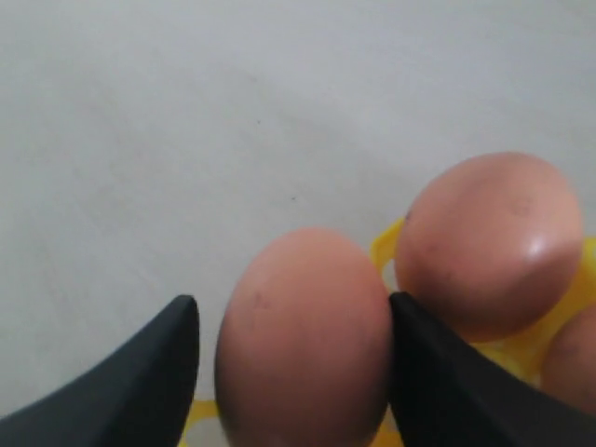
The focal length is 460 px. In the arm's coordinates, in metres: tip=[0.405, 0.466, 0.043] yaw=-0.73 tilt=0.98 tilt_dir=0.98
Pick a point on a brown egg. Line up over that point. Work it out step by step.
Brown egg: pixel (303, 345)
Going straight down, the gripper lands at: (294, 326)
Gap right in the image ~ 0.006 m
Gap up in the image ~ -0.013 m
Image right, in the arm's axes = (cos(yaw), sin(yaw)) = (cos(-0.73), sin(-0.73)) = (0.745, -0.667)
Image up, in the arm's axes = (-sin(yaw), cos(yaw)) = (0.667, 0.745)
Move = gap right * image right + gap up * image up = 0.006 * (0.745, -0.667) + (-0.013) * (0.667, 0.745) = (-0.004, -0.014) m
Target = tip + move = (0.405, 0.466) + (-0.004, -0.014) = (0.401, 0.452) m
Distance to move = sqrt((-0.004)**2 + (-0.014)**2) = 0.015 m
Already lined up (within 0.02 m)? 0.015 < 0.02, so yes
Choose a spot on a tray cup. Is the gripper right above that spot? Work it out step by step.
Tray cup: pixel (521, 349)
Going straight down, the gripper lands at: (294, 326)
Gap right in the image ~ 0.062 m
Gap up in the image ~ 0.001 m
Image right, in the arm's axes = (cos(yaw), sin(yaw)) = (cos(-0.73), sin(-0.73)) = (0.745, -0.667)
Image up, in the arm's axes = (-sin(yaw), cos(yaw)) = (0.667, 0.745)
Move = gap right * image right + gap up * image up = 0.062 * (0.745, -0.667) + 0.001 * (0.667, 0.745) = (0.047, -0.041) m
Target = tip + move = (0.405, 0.466) + (0.047, -0.041) = (0.452, 0.425) m
Distance to move = sqrt(0.047**2 + (-0.041)**2) = 0.062 m
Lined up (within 0.02 m)? 0.062 >= 0.02, so no
